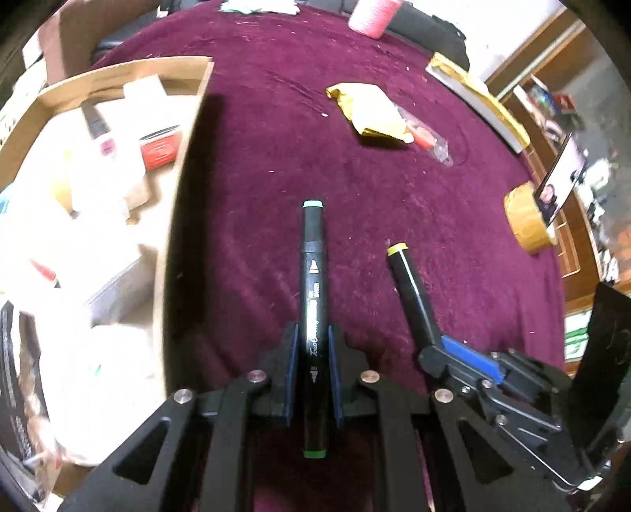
Query: Given the point at pixel (366, 110) and the open cardboard box at pixel (169, 226), return the one farther from the camera. Answer in a sentence.
Result: The point at pixel (366, 110) sits farther back.
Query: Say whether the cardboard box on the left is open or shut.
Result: Open
Query: What is the Euclidean distance between the open cardboard box at pixel (169, 226) and the yellow-capped marker at pixel (412, 291)? Round it. Answer in a sentence.
Result: It's about 15 cm.
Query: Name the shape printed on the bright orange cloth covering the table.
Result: The cloth is plain dark purple, not orange.
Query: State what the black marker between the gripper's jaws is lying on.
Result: The marker is lying on the purple cloth.
